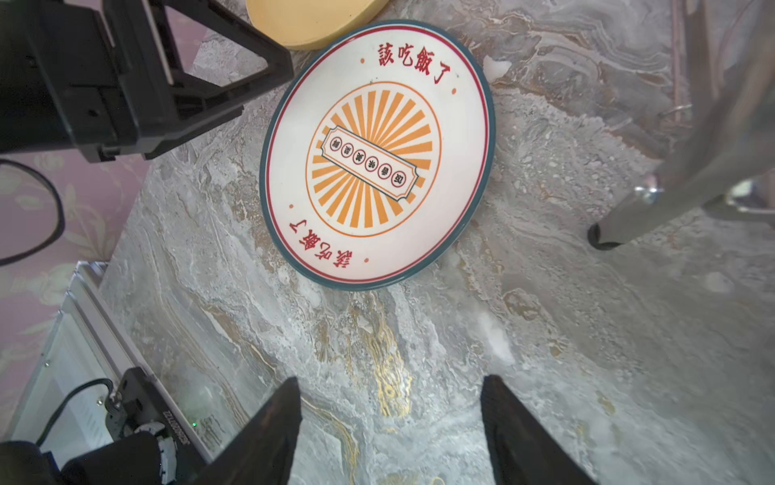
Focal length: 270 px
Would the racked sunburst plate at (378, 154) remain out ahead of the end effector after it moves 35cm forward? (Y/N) N
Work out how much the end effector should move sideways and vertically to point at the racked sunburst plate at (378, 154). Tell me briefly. About 0.7cm to the left and 4.3cm up.
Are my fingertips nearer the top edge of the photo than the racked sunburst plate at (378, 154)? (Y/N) N.
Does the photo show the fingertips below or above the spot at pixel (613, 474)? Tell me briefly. In the photo, the fingertips are above the spot at pixel (613, 474).
